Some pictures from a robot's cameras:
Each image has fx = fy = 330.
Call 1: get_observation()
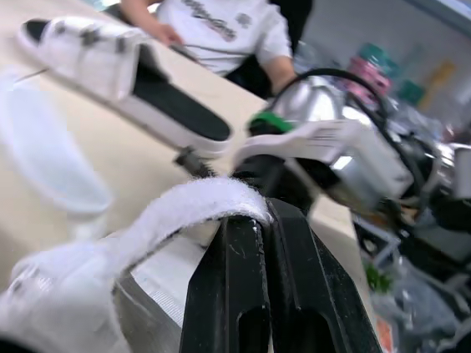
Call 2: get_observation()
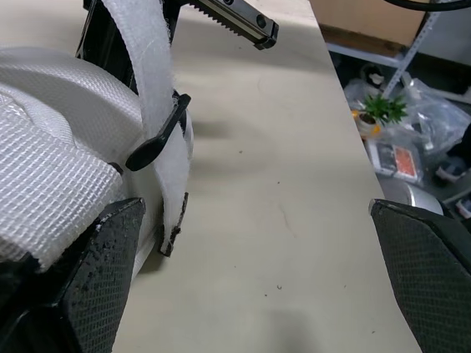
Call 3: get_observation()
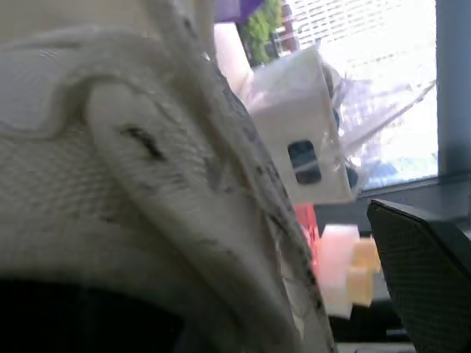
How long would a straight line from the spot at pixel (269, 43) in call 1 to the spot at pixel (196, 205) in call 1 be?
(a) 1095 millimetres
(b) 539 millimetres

a

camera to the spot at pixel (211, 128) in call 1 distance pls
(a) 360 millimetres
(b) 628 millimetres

a

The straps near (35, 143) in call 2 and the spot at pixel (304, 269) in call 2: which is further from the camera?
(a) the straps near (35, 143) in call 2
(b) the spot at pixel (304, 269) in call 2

b

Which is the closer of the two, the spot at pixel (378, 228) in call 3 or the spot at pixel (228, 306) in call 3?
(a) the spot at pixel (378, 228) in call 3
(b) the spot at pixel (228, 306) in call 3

b

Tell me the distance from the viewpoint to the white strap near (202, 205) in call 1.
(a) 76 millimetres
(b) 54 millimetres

a

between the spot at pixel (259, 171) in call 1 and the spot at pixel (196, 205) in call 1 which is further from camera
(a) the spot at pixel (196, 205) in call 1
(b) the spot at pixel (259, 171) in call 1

b

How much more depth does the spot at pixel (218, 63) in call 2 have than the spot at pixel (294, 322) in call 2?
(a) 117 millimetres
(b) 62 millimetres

a

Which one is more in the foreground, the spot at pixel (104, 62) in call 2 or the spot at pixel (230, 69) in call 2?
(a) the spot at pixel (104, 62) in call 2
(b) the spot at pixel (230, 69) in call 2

a

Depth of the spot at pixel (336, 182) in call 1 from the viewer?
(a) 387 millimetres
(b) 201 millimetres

b

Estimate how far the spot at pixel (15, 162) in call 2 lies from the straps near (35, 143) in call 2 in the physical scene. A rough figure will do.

6 millimetres

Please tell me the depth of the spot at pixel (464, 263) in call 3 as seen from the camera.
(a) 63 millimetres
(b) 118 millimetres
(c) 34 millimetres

a

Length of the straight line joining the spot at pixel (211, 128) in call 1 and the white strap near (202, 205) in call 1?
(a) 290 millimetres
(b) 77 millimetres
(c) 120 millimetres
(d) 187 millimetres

a

